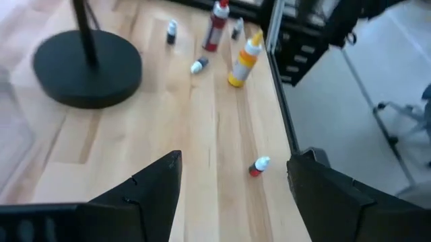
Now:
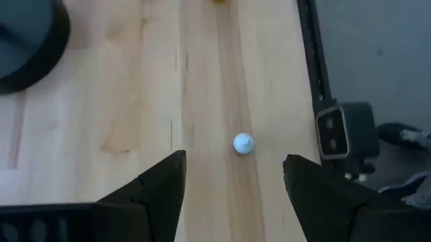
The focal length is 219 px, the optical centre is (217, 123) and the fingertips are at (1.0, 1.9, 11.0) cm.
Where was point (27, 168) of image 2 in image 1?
[93, 165]
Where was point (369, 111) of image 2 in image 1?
[325, 154]
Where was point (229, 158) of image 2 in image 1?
[246, 179]
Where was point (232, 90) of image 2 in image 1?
[246, 137]
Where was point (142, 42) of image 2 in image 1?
[190, 98]
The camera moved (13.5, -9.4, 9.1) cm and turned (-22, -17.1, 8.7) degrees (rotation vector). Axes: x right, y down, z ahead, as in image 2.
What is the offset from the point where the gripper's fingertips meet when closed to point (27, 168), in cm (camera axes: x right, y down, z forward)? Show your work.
Same point in image 1: (93, 165)
Lens distortion: small
Corrected for the turn = (93, 165) rotated by (22, 17.1, -8.7) degrees = (171, 91)
Parallax in x = 171 − 27 = 144 px
Pixels from centre = 171 − 217 = -46 px
Depth = (focal length × move right − pixels from centre × move ahead) ÷ parallax = (219 × 13.5 − (-46) × 9.1) ÷ 144 = (2956.5 − (-418.6)) ÷ 144 = 3375.1 ÷ 144 = 23.4 cm
Right of the camera ≈ -20.5 cm
Down from the camera ≈ 4.9 cm
From the fingertips = (right, down, depth) − fingertips = (-20.5, 4.9, 23.4) − (1.0, 1.9, 11.0) = (-21.5, 3.0, 12.4) cm
Between the fingers? no
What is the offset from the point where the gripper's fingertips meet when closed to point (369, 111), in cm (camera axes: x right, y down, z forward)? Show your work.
Same point in image 1: (325, 154)
Lens distortion: small
Corrected for the turn = (325, 154) rotated by (22, 17.1, -8.7) degrees = (429, 37)
Parallax in y = 37 − 111 = -74 px
Pixels from centre = 37 − 123 = -86 px
Depth = (focal length × move down − pixels from centre × move ahead) ÷ parallax = (219 × (-9.4) − (-86) × 9.1) ÷ (-74) = (-2058.6 − (-782.6)) ÷ (-74) = -1276 ÷ (-74) = 17.2 cm
Right of the camera ≈ 12.1 cm
Down from the camera ≈ -0.9 cm
From the fingertips = (right, down, depth) − fingertips = (12.1, -0.9, 17.2) − (1.0, 1.9, 11.0) = (11.1, -2.8, 6.2) cm
Between the fingers? no
